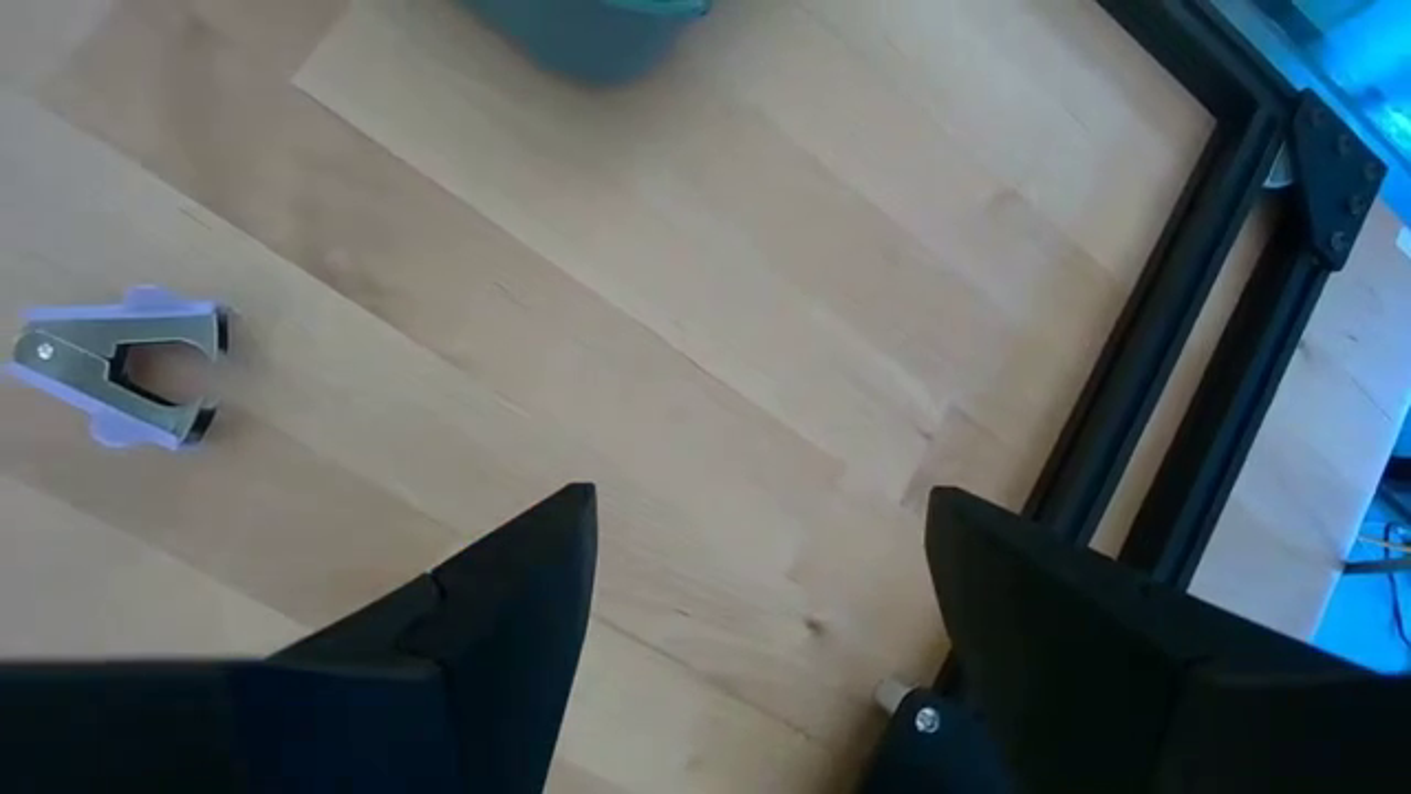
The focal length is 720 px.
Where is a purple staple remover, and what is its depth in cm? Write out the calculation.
Position in the image: (76, 340)
Edge pixels: (113, 446), (118, 305)
Apparent size = sqrt((118 - 113)**2 + (446 - 305)**2) = 141 px
Physical size ~ 4.0 cm
Depth = focal length * physical size / apparent size = 720 * 4.0 / 141 = 20.4 cm
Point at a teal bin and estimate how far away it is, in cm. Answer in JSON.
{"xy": [596, 40], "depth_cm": 20.8}
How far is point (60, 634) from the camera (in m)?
0.207
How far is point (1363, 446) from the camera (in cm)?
35.8
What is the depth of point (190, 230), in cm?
21.9
